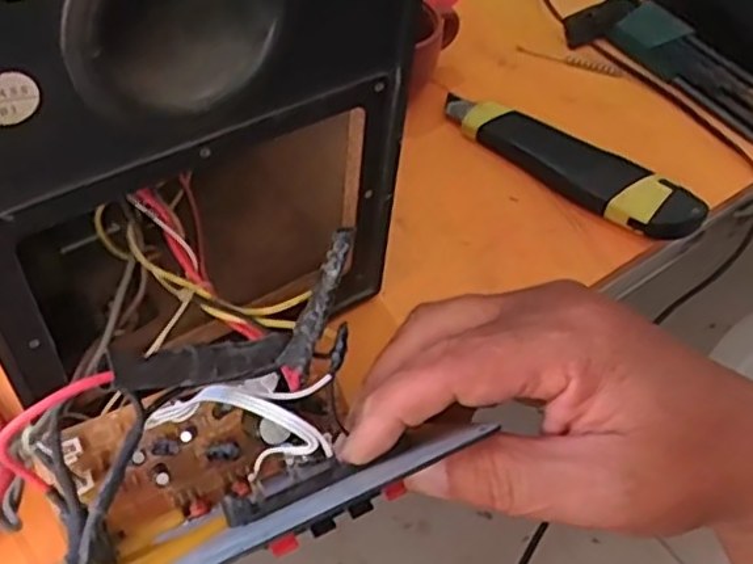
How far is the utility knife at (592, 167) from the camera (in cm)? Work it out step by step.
Opposite edges: (444, 102), (697, 229)
Real size across the view ≈ 16.2 cm
Size in pixels = √((697 − 444)² + (229 − 102)²) = 283 px
Focal length ≈ 780 px
Depth = focal length × real size ÷ size in pixels = 780 × 16.2 ÷ 283 = 44.7 cm
